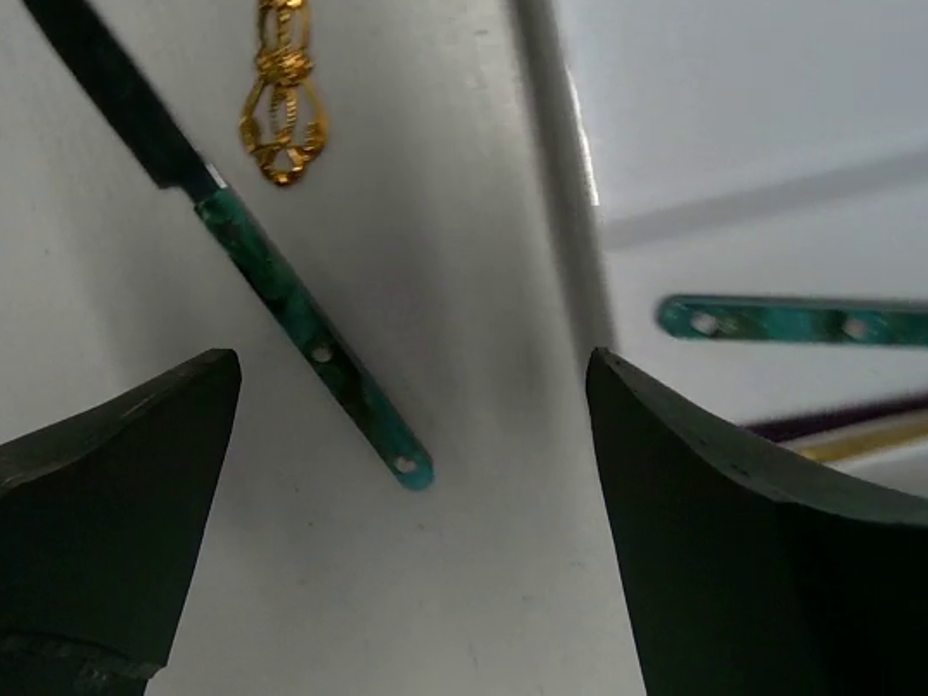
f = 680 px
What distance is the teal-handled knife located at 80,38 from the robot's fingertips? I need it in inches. Estimated at 5.5 inches.
